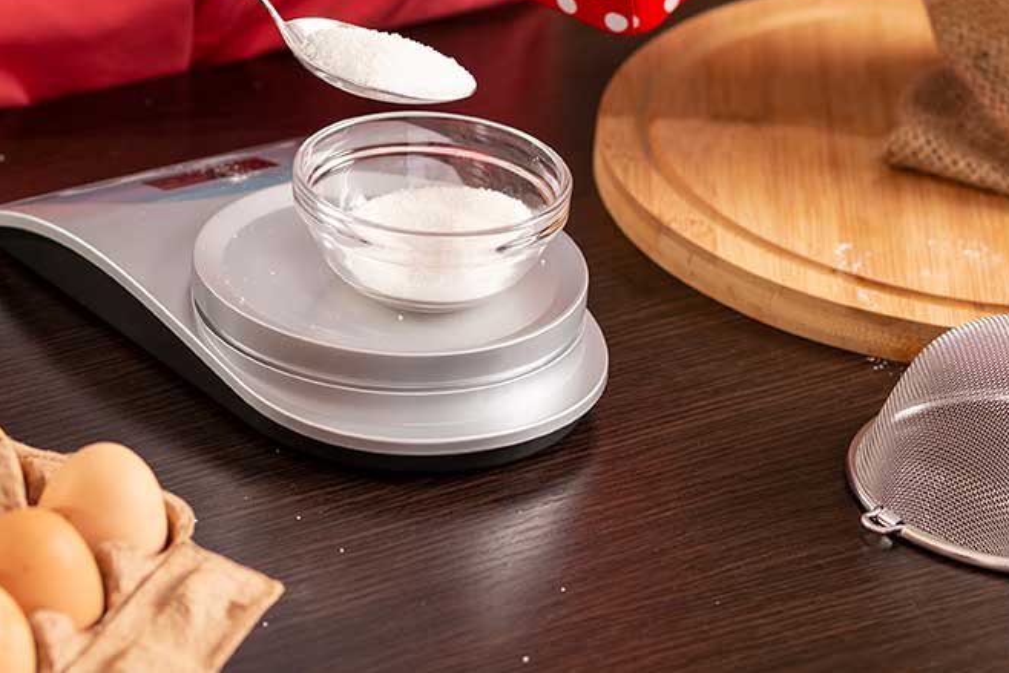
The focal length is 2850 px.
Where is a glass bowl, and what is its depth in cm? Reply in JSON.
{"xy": [431, 204], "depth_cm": 101.9}
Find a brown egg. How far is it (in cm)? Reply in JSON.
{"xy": [40, 564], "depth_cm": 83.9}
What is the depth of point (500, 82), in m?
1.255
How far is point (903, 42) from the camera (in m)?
1.287
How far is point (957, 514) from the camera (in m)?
0.957
